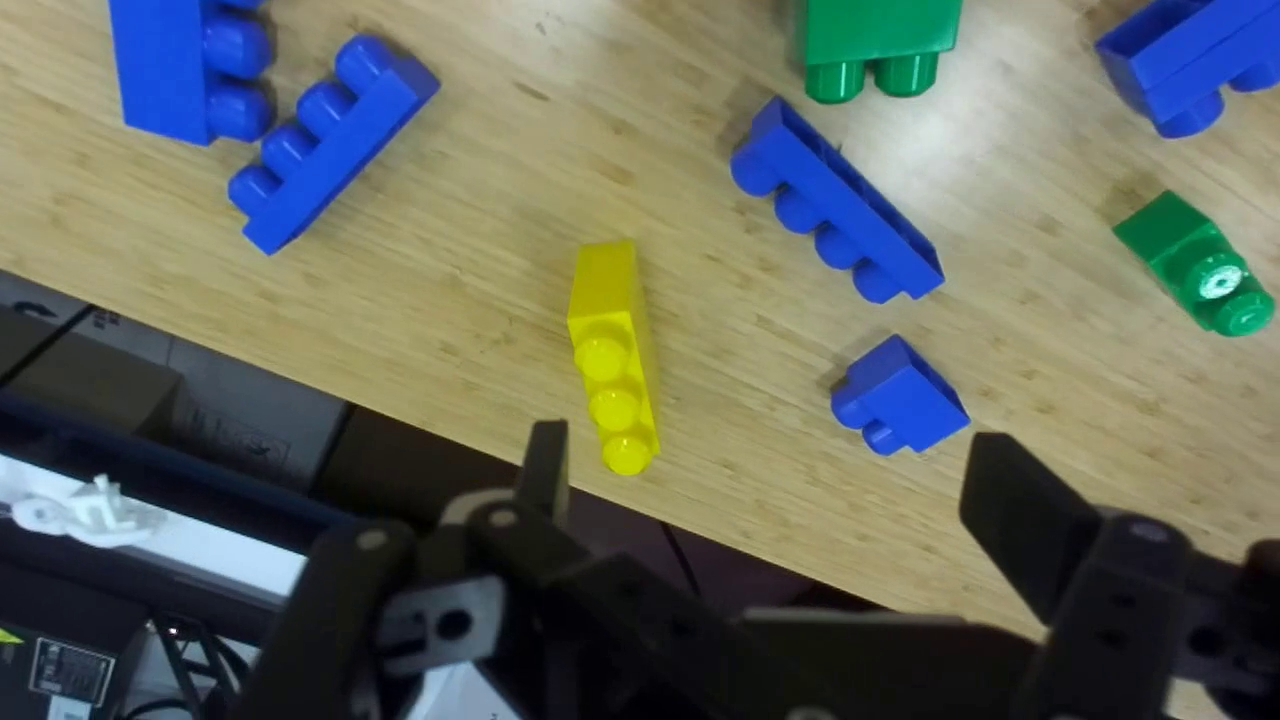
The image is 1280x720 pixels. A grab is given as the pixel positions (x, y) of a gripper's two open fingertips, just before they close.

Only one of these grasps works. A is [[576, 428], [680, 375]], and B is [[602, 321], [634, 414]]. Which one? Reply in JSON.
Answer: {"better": "A", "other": "too_narrow"}

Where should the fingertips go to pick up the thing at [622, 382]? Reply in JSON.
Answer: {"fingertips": [[571, 379], [668, 367]]}

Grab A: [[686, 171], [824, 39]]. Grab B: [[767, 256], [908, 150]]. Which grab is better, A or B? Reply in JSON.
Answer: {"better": "B", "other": "slips"}

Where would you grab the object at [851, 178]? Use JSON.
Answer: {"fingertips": [[788, 241], [879, 160]]}

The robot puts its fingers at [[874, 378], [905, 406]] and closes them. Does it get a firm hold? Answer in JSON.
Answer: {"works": false, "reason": "too_narrow"}

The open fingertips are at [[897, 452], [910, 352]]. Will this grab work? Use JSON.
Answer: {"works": false, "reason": "finger_hits_object"}

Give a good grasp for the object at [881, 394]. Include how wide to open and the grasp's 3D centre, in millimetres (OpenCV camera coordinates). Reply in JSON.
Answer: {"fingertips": [[830, 424], [949, 354]], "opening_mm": 84, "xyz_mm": [154, 17, 456]}

